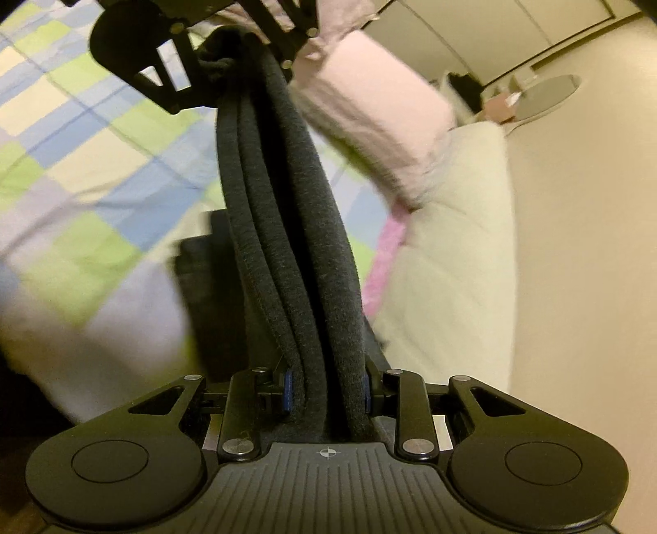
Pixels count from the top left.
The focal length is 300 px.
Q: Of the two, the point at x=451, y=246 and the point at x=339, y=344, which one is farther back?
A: the point at x=451, y=246
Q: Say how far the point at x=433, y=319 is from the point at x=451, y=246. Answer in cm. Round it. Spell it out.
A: twenty-two centimetres
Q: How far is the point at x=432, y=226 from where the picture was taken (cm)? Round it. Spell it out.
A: seventy-eight centimetres
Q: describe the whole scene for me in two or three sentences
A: a black gripper is holding up a piece of dark grey fabric over a bed. the bed has a pastel checked sheet with pillows on it, and there's a padded cream edge along one side. a plain beige wall is on the right and pale panels are at the top.
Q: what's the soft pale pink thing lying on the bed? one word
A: pillow
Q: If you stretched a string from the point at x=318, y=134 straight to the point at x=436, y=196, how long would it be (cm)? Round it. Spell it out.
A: thirty-nine centimetres
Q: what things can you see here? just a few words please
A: bed, checked sheet, pillows, dark grey cloth, gripper, wall
